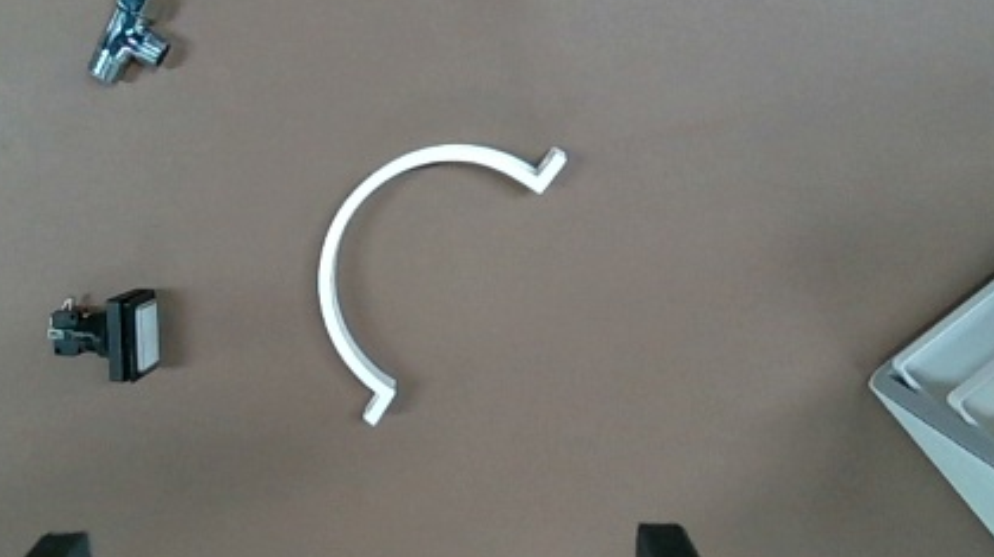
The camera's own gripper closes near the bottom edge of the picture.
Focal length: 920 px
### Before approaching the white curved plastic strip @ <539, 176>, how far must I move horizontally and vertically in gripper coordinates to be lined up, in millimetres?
right 75 millimetres, up 43 millimetres

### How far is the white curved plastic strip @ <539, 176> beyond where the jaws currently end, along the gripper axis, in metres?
approximately 0.378 metres

